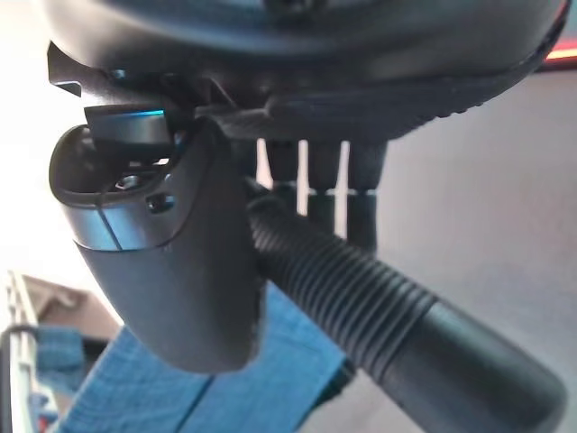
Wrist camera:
pixel (285, 189) vs pixel (406, 336) nearer camera: Pixel (406, 336).
farther from viewpoint pixel (106, 177) vs pixel (377, 280): Pixel (377, 280).
camera depth of pixel (411, 323): 7.3 cm.
sensor-to-pixel (489, 333) distance: 7.2 cm.
depth reading for pixel (226, 161): 6.7 cm.
